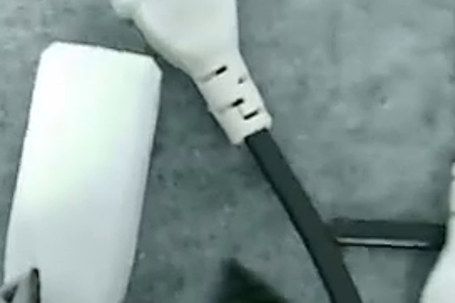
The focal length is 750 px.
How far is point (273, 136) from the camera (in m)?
0.157
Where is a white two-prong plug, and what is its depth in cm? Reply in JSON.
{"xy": [181, 4], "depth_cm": 15.1}
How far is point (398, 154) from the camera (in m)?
0.156
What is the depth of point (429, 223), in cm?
15.3
